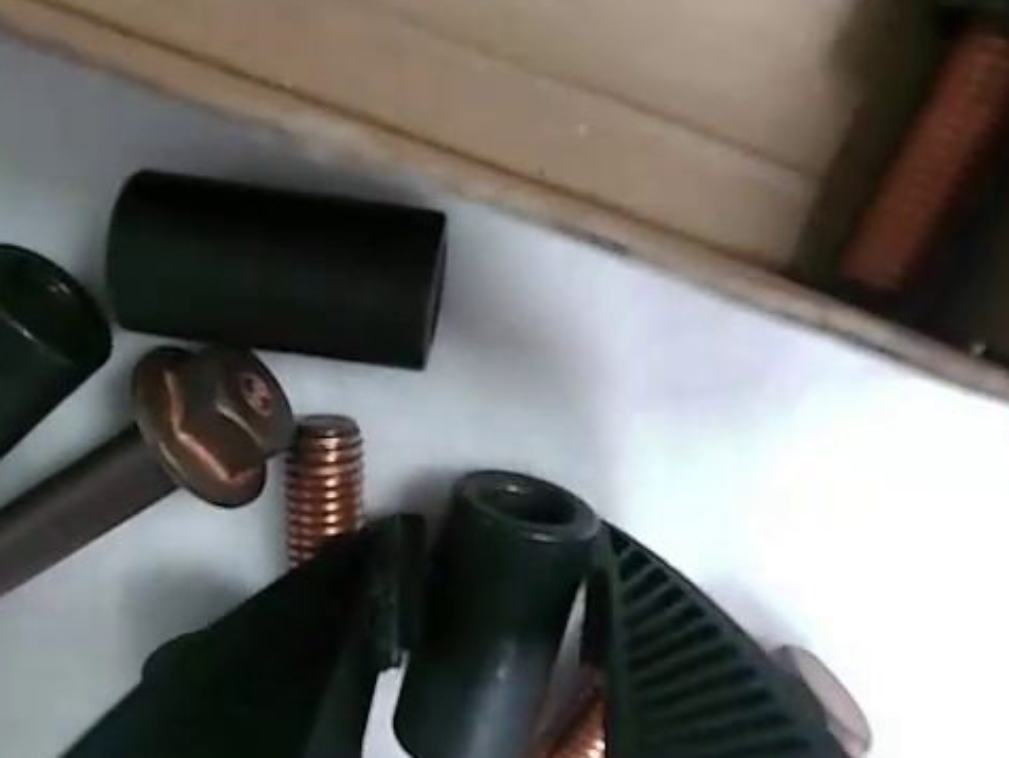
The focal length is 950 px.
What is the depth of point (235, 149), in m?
0.109
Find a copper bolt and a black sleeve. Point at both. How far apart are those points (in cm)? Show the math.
Copper bolt: pixel (104, 500), depth ~ 11.6 cm
Black sleeve: pixel (487, 646), depth ~ 11.5 cm
Difference across the image ~ 5.0 cm
Depth difference = 11.6 - 11.5 = 0.1 cm
Total distance = sqrt(difference across the image**2 + depth difference**2) = sqrt(5.0**2 + 0.1**2) = 5.0 cm
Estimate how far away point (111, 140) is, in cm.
10.8
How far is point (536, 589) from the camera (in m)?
0.113
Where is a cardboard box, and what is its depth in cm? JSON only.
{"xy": [422, 13], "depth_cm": 10.5}
